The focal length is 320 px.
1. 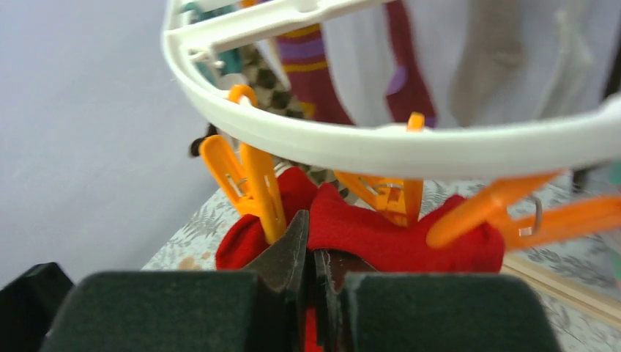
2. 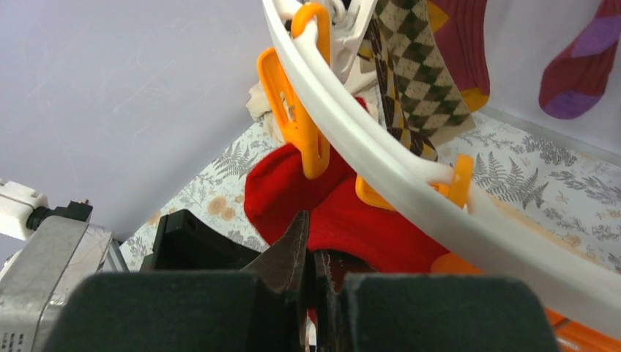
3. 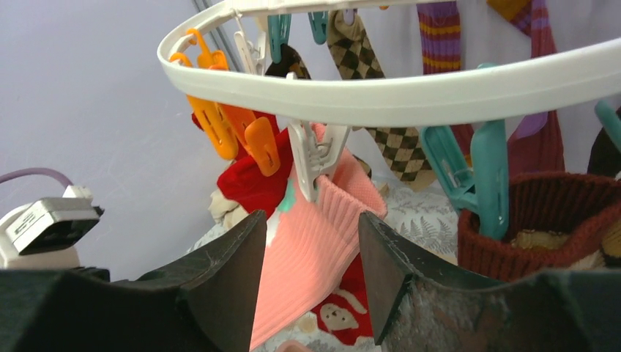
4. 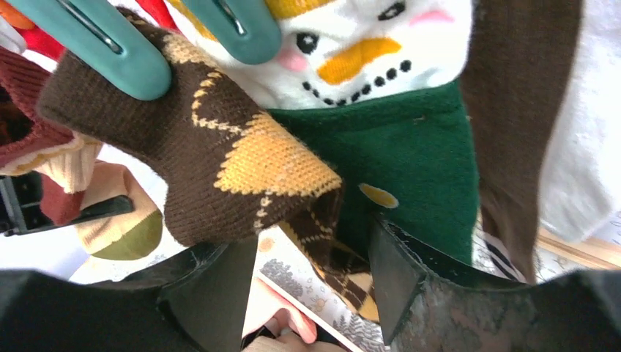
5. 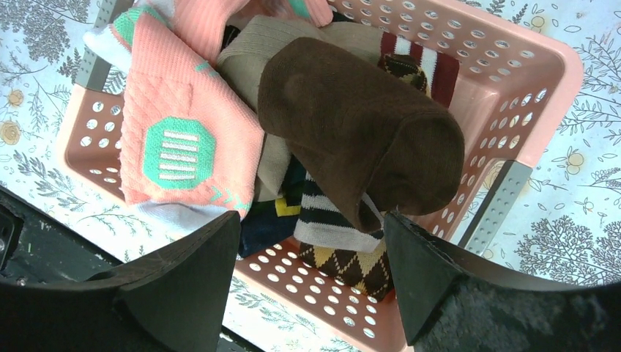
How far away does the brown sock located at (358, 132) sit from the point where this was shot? about 143 millimetres
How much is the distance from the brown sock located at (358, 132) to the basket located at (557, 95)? about 115 millimetres
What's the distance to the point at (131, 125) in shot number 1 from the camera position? about 711 millimetres
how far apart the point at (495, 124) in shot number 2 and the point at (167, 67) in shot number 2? about 638 millimetres
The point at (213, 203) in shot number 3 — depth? about 823 millimetres
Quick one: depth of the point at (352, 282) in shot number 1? about 35 millimetres
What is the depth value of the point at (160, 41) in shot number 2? about 599 millimetres
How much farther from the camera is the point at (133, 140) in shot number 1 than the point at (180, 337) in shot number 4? 659 millimetres
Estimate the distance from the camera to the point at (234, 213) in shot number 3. about 799 millimetres
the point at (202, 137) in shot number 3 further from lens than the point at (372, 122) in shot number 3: yes
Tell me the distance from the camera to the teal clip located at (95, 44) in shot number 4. about 85 millimetres
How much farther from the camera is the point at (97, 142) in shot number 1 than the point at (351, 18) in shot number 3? 294 millimetres
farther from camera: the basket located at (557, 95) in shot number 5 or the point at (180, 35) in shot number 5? the point at (180, 35) in shot number 5
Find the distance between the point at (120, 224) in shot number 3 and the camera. about 718 millimetres
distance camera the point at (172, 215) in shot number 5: about 218 millimetres
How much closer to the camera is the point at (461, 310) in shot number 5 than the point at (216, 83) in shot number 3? 84 millimetres
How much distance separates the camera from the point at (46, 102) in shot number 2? about 534 millimetres
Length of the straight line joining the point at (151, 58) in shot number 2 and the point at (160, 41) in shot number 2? about 39 millimetres
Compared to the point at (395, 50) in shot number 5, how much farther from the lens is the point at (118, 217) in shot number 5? about 100 millimetres
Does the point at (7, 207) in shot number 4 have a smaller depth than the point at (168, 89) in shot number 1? yes
